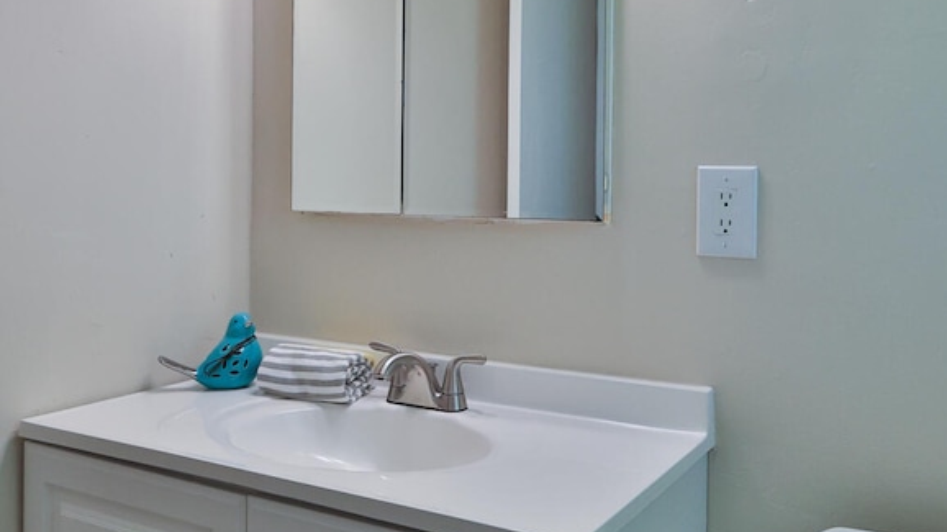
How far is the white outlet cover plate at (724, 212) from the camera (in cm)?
128.1
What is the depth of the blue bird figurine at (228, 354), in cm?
154.4
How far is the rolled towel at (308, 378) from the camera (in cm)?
147.7
